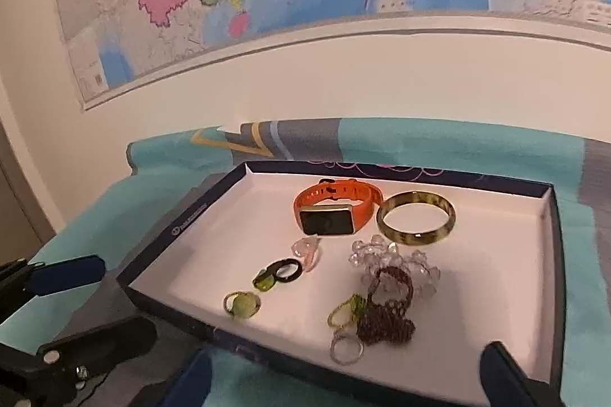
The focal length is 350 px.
### Tell me if the orange watch is wider than 3 cm.
A) Yes B) No
A) Yes

### What is the depth value of the orange watch?
A) 4 cm B) 8 cm C) 26 cm D) 14 cm
C) 26 cm

